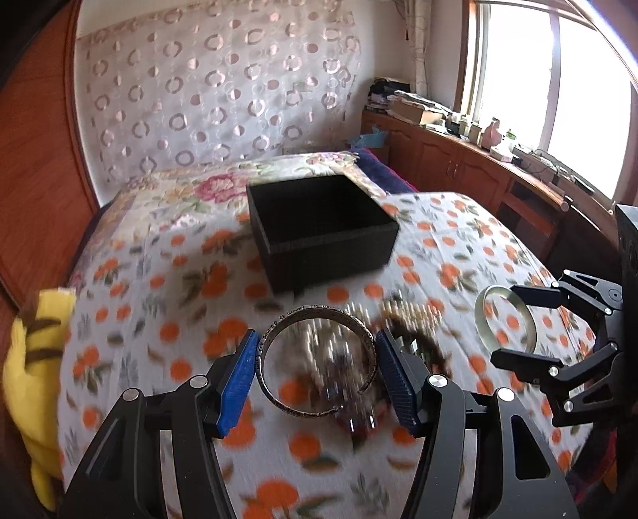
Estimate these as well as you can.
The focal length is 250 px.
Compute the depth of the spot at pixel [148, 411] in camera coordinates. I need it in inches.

It's 2 in away.

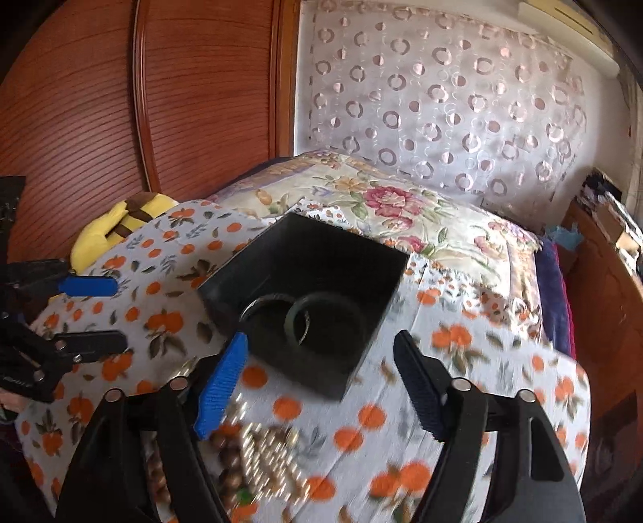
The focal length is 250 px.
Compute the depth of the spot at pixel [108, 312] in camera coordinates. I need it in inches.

It's 8 in away.

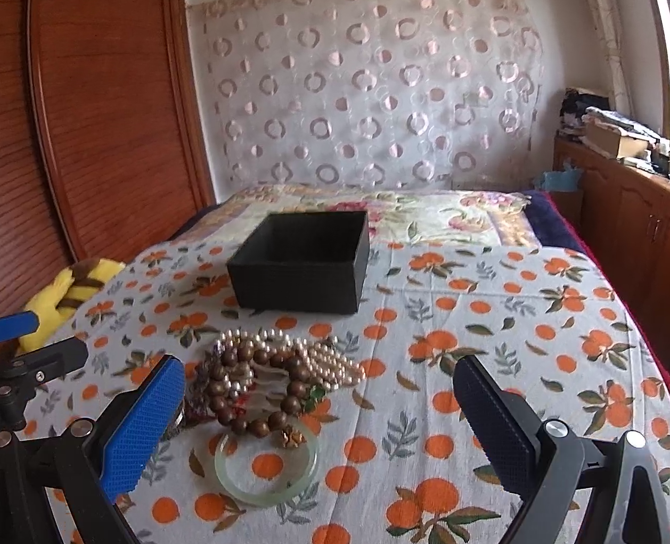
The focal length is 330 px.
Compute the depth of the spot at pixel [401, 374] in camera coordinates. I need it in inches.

It's 10 in away.

